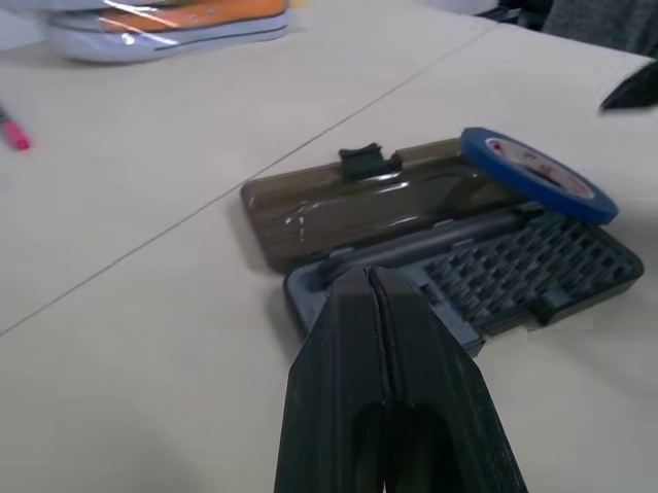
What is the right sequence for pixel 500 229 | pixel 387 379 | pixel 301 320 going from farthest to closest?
pixel 500 229 → pixel 301 320 → pixel 387 379

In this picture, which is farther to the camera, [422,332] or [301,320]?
[301,320]

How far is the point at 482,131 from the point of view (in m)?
0.292

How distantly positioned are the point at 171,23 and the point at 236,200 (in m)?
0.294

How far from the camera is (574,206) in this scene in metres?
0.241

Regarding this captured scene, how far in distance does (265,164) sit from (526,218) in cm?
19.3

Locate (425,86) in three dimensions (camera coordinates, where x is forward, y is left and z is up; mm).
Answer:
(437, -104, 172)

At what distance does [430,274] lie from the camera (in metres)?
0.226

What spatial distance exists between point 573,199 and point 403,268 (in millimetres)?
111

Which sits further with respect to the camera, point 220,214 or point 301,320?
point 220,214

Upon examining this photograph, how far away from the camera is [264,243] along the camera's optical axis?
0.809ft

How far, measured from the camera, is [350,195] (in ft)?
0.930

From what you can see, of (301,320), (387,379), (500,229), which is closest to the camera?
(387,379)

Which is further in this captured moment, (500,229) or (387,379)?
(500,229)

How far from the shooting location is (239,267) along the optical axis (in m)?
0.246

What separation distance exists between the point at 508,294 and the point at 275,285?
0.128 meters

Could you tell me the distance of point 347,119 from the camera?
1.235 ft

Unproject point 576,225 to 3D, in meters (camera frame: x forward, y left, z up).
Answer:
(0.248, -0.152, 0.013)

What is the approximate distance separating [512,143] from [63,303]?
12.15 inches

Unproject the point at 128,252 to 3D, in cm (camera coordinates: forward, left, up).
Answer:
(25.2, 12.5, -0.4)

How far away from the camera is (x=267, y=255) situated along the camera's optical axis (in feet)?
0.795

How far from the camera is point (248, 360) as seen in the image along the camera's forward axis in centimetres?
20.1

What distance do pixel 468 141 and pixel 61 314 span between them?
0.263 metres
